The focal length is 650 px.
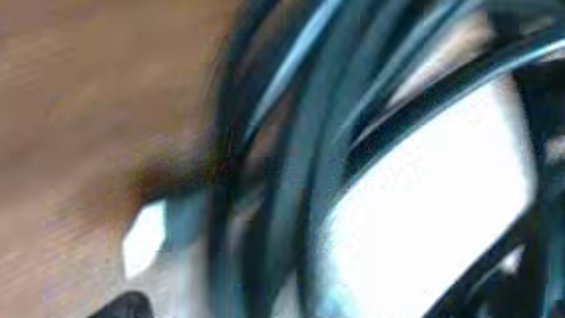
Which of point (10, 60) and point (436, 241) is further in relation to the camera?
point (436, 241)

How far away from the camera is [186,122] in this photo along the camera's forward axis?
0.732 feet

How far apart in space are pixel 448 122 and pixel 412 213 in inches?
1.87

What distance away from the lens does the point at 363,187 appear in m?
0.273

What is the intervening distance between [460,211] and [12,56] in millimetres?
211

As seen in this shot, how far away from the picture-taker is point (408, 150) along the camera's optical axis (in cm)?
28.7

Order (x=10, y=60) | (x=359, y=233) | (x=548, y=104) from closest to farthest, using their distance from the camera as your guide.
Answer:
(x=548, y=104) → (x=10, y=60) → (x=359, y=233)

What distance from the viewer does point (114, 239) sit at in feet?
0.700

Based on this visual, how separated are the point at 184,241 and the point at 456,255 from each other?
0.147 m

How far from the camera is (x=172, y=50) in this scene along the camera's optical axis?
8.57 inches

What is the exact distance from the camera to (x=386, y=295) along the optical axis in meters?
0.287

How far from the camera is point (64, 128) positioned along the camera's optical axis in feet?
0.659

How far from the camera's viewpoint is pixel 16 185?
0.195 metres

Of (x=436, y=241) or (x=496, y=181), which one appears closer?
(x=436, y=241)

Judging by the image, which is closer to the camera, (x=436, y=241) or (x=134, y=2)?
(x=134, y=2)

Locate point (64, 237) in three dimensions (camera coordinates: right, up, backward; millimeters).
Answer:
(-64, -23, -204)

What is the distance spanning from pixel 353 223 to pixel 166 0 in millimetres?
119

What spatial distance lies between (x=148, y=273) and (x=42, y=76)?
0.234 feet

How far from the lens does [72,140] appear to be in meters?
0.203

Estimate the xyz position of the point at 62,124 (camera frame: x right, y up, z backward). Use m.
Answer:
(-0.064, 0.011, -0.200)

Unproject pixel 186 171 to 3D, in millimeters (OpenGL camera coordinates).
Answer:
(-32, -4, -225)

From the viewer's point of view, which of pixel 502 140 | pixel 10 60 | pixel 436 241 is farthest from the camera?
pixel 502 140

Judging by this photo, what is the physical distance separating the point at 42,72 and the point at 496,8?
0.426 ft
